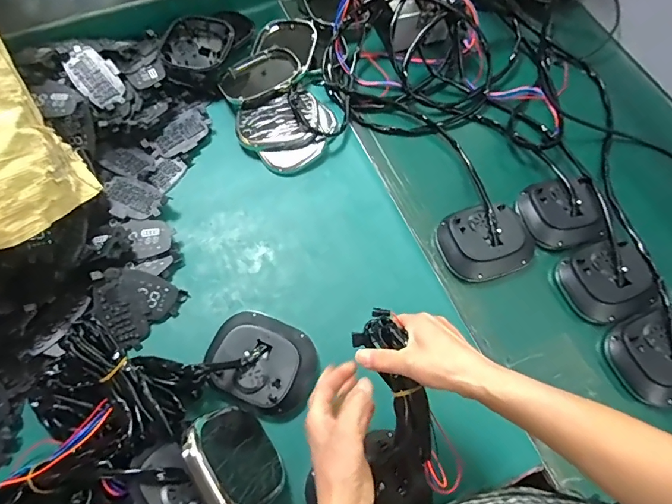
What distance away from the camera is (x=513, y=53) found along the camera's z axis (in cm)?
83.2

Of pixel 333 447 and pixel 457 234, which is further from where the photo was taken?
pixel 457 234

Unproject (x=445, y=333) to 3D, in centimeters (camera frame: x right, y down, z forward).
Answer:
(10.2, 7.6, 40.2)

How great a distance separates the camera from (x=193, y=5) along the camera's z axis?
2.786 feet

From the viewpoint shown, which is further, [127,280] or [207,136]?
[207,136]

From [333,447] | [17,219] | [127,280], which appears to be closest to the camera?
[333,447]

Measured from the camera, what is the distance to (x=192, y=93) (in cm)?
77.5

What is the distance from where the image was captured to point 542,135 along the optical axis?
0.765 m

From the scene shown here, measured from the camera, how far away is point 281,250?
655mm

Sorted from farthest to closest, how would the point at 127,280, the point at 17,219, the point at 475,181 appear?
the point at 475,181
the point at 127,280
the point at 17,219

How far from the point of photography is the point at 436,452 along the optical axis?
1.557ft

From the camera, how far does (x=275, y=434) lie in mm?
549

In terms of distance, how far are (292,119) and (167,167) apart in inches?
8.80

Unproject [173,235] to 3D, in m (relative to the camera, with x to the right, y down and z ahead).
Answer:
(-0.250, -0.026, 0.663)

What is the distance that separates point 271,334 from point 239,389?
0.079 metres

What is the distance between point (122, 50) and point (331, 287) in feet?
1.858

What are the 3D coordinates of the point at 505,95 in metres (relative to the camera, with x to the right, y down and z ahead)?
(0.312, -0.288, 0.791)

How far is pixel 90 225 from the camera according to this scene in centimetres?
65.3

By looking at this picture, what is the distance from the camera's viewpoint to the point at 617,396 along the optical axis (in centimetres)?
59.1

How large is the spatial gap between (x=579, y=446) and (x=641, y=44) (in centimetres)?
85.1

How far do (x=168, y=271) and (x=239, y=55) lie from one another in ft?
1.525

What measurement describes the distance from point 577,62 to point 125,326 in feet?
3.037

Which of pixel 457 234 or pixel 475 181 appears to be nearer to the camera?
pixel 457 234
